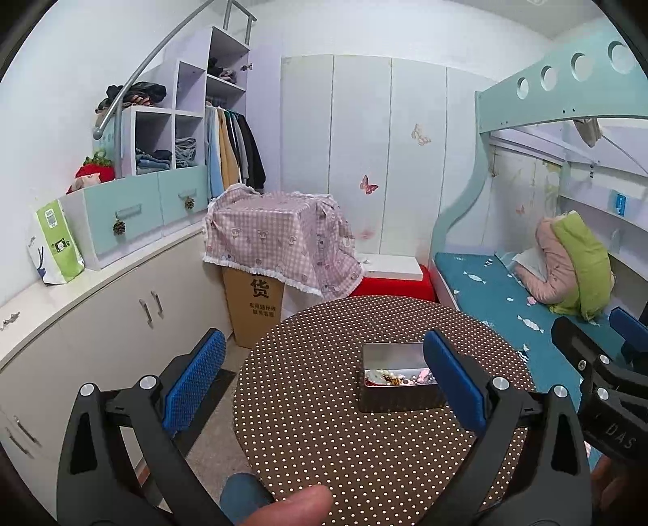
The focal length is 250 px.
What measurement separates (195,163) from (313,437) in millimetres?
1349

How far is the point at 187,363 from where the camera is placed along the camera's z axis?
0.252 feet

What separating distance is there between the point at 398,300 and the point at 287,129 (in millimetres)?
1437

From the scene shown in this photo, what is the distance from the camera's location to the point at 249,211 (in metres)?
1.074

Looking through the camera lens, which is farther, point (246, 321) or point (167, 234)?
point (246, 321)

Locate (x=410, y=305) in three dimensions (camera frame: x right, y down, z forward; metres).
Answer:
(0.220, 0.113, 0.600)

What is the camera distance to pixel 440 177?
4.921 feet

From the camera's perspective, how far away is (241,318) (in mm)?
1328

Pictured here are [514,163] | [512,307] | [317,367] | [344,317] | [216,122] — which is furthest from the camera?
[514,163]

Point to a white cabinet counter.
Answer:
(81, 283)

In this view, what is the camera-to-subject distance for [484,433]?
0.145ft

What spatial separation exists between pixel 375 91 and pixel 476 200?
1024 mm

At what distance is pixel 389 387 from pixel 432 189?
5.104ft

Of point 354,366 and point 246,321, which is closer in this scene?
point 354,366

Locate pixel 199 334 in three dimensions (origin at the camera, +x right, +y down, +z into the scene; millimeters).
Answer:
(-618, 361, 1083)

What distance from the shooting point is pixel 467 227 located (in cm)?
157.1

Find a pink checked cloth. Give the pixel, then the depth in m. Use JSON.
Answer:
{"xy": [276, 239], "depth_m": 1.090}

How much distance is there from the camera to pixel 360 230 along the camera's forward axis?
5.741 ft

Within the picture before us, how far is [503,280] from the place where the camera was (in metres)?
1.280
